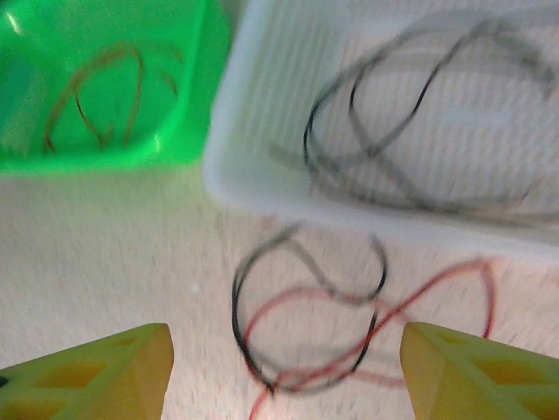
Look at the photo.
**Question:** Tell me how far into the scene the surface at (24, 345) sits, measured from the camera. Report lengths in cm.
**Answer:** 40.3

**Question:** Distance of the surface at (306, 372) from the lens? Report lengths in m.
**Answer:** 0.278

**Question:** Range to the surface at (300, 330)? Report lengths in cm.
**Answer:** 28.9

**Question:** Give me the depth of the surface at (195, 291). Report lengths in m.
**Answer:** 0.337

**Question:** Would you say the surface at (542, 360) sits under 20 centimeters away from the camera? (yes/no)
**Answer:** yes

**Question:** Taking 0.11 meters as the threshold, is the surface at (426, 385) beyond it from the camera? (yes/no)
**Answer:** no

